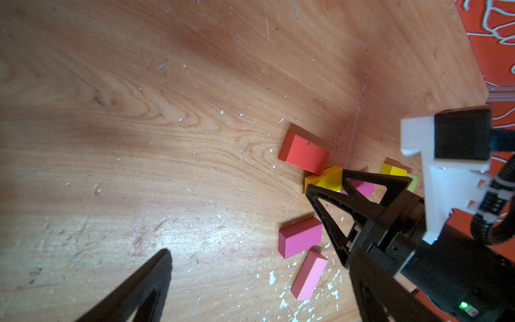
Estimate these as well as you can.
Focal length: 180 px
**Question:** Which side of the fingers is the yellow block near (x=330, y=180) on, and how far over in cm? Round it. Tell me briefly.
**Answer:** Estimate: 9cm right.

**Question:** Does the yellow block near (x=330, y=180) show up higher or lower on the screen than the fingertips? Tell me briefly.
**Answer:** The yellow block near (x=330, y=180) is higher in the picture.

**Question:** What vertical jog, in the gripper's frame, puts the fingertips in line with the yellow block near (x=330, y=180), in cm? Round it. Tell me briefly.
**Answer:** You'd move 4cm down.

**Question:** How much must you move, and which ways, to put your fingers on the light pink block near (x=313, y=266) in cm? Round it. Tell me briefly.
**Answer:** 7cm right, 15cm down and 9cm forward, gripper frame.

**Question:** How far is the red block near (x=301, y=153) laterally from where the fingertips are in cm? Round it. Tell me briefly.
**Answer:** Best guess: 4cm right.

